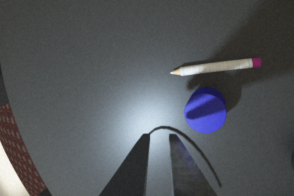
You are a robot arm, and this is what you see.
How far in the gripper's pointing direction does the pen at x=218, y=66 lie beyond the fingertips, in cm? around 2.6 cm
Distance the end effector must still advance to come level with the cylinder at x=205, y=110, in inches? around 0.4 in
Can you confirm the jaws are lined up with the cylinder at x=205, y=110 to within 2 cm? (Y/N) N
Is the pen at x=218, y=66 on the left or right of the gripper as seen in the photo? right
